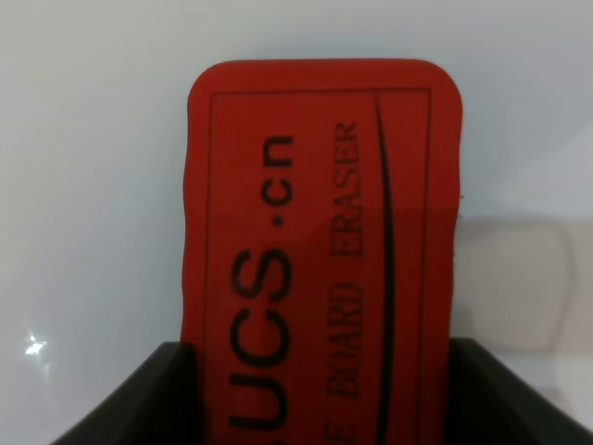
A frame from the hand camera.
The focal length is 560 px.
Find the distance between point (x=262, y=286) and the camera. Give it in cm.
About 10.2 cm from the camera.
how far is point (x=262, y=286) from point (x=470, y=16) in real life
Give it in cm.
Looks like 6.8 cm.
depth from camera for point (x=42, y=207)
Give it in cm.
Maybe 11.9 cm.
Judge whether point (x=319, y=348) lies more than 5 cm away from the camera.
yes
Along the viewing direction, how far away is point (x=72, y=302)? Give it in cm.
Roughly 12.1 cm.
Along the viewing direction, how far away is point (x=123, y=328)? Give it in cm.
12.1 cm or so.
